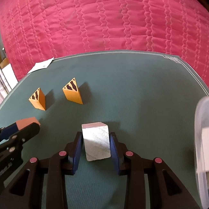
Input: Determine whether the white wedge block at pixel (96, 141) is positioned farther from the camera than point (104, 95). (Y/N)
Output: N.
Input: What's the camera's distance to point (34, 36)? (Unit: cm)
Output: Approximately 37.3 cm.
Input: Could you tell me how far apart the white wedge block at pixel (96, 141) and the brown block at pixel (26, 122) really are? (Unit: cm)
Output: Approximately 11.5 cm.
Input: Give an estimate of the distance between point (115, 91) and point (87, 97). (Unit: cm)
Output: Approximately 6.0 cm.
